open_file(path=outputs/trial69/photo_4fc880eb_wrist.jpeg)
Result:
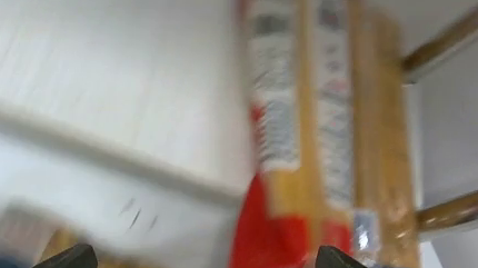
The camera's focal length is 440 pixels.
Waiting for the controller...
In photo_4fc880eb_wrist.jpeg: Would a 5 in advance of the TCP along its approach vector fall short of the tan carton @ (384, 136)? yes
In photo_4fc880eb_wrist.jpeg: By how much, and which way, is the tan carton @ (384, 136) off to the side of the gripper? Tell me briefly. About 5.0 in to the right, I think.
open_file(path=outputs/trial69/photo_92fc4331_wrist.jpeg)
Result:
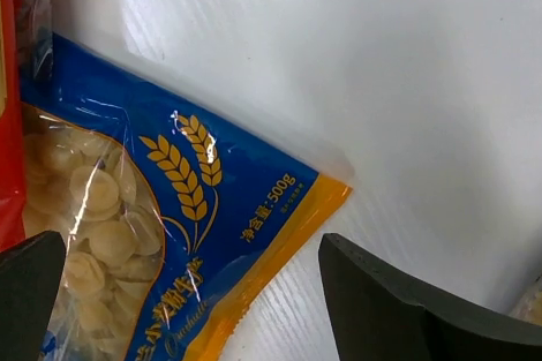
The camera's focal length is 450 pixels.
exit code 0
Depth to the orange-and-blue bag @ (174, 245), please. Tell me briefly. Maybe 7.7 in.
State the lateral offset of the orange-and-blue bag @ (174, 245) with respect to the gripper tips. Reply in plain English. 0.3 in to the left to line up with the orange-and-blue bag @ (174, 245).
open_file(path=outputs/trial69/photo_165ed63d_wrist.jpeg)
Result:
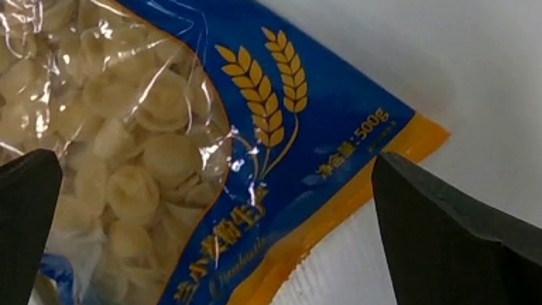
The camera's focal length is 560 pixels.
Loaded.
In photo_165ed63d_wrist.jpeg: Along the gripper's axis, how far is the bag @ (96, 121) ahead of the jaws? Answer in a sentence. The bag @ (96, 121) is 1.8 in ahead.
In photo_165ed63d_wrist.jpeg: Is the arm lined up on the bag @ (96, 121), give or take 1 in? no
